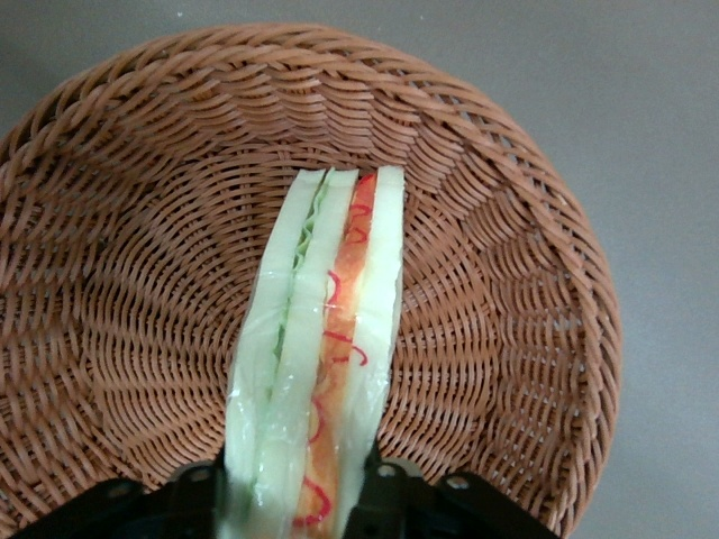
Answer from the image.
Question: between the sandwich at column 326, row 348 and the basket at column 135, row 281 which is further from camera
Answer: The basket.

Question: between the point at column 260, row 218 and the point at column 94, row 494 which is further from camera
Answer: The point at column 260, row 218.

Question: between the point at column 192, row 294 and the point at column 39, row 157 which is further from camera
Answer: The point at column 192, row 294.

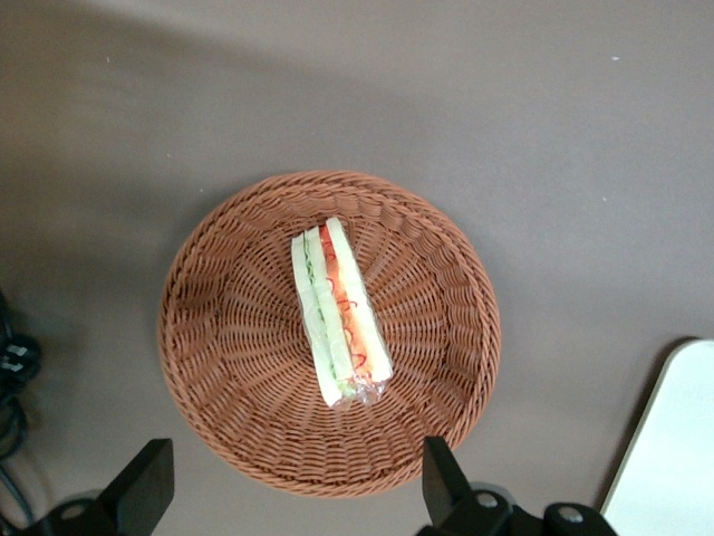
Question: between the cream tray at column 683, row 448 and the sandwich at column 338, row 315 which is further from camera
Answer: The cream tray.

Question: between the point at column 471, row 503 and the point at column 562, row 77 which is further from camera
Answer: The point at column 562, row 77.

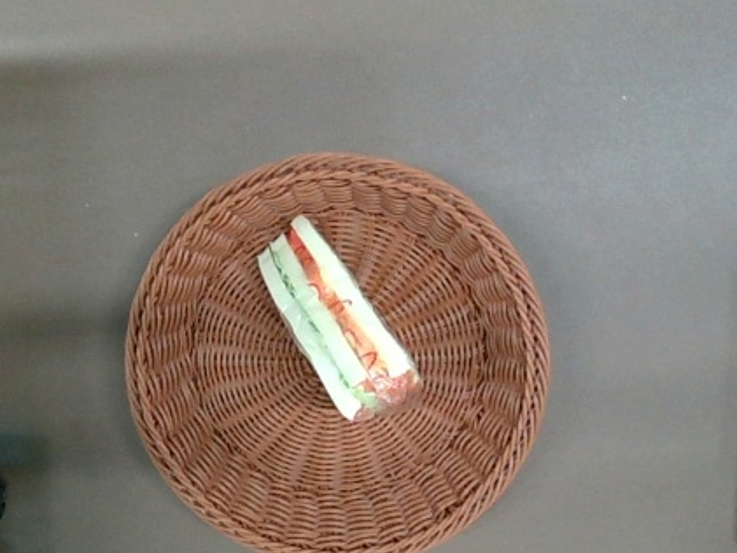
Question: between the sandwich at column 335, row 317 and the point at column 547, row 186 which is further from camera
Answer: The point at column 547, row 186.

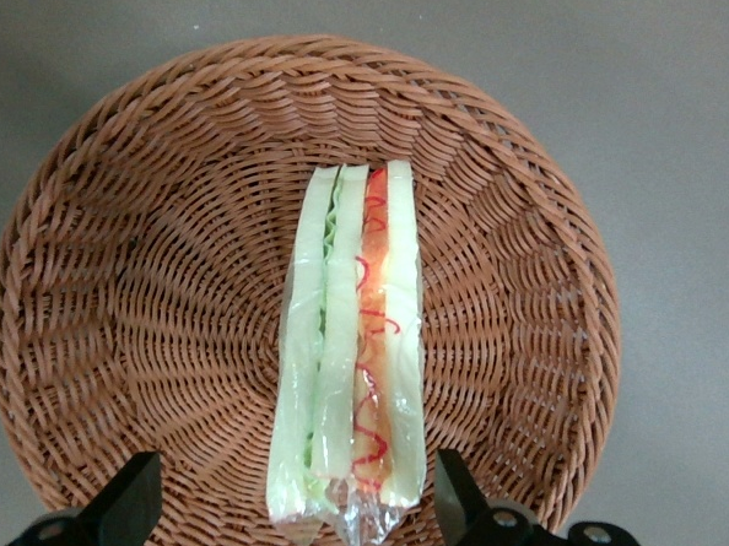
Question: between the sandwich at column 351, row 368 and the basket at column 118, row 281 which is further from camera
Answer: The basket.

